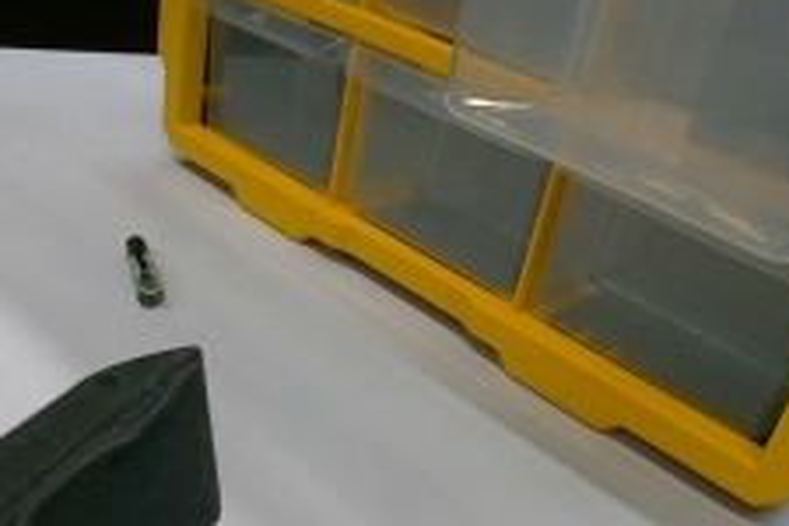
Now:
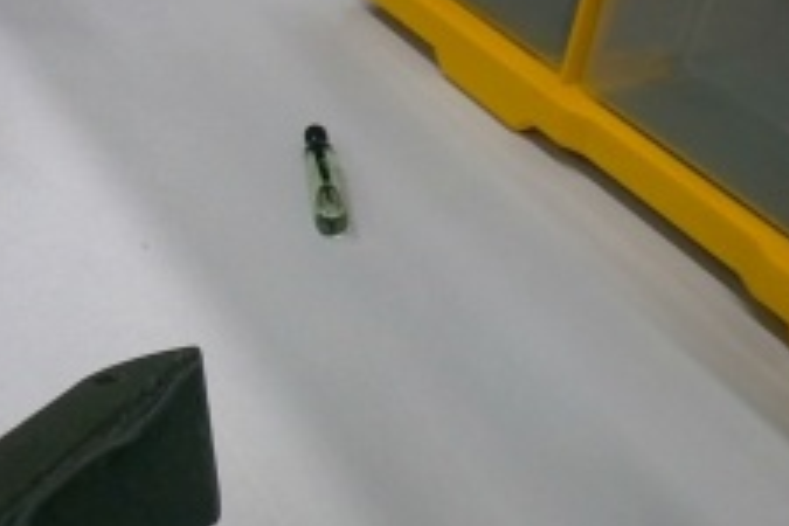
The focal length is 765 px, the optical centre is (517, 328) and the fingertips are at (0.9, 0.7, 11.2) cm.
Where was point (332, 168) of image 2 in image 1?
[149, 262]
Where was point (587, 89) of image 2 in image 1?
[348, 206]
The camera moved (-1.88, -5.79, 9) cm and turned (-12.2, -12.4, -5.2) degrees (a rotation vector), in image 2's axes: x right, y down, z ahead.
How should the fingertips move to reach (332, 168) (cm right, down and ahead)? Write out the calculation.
In image 1: (149, 262)
Lens distortion: small
Without the rotation = (149, 262) rotated by (12.2, 12.4, 5.2) degrees = (339, 78)
Disparity in y = 78 - 168 = -90 px
Pixels from centre = 78 - 328 = -250 px
Depth = (focal length * move down - pixels from centre * move ahead) / disparity = (765 * (-5.79) - (-250) * 9) / (-90) = (-4429.35 - (-2250)) / (-90) = -2179.35 / (-90) = 24.2 cm
Right of the camera = (x - centre x) * depth / focal length = (332 - 517) * 24.2 / 765 = -5.9 cm
Down from the camera = (y - centre y) * depth / focal length = (168 - 328) * 24.2 / 765 = -5.1 cm
Offset = (right, down, depth) - fingertips = (-5.9, -5.1, 24.2) - (0.9, 0.7, 11.2) = (-6.8, -5.8, 13.0) cm
Between the fingers? no
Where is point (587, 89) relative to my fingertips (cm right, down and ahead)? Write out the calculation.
In image 1: (348, 206)
Lens distortion: small
Without the rotation = (348, 206) rotated by (12.2, 12.4, 5.2) degrees = (531, 27)
Disparity in y = 27 - 89 = -62 px
Pixels from centre = 27 - 328 = -301 px
Depth = (focal length * move down - pixels from centre * move ahead) / disparity = (765 * (-5.79) - (-301) * 9) / (-62) = (-4429.35 - (-2709)) / (-62) = -1720.35 / (-62) = 27.7 cm
Right of the camera = (x - centre x) * depth / focal length = (587 - 517) * 27.7 / 765 = 2.5 cm
Down from the camera = (y - centre y) * depth / focal length = (89 - 328) * 27.7 / 765 = -8.7 cm
Offset = (right, down, depth) - fingertips = (2.5, -8.7, 27.7) - (0.9, 0.7, 11.2) = (1.6, -9.4, 16.5) cm
Between the fingers? no
